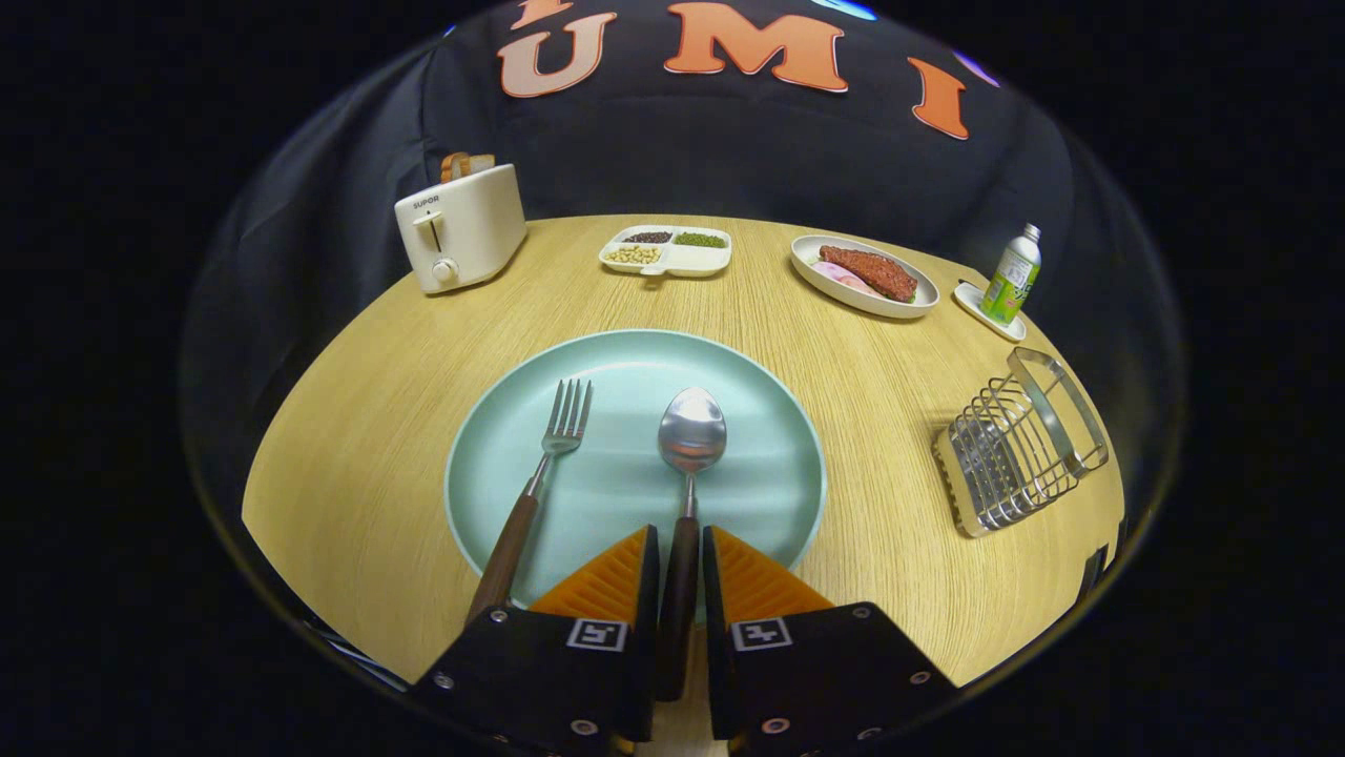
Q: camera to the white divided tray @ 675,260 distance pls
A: 364mm
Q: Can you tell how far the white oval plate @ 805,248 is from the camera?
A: 401mm
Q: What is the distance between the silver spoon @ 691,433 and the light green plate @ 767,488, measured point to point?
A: 53mm
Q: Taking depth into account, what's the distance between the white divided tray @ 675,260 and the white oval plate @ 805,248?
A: 183mm
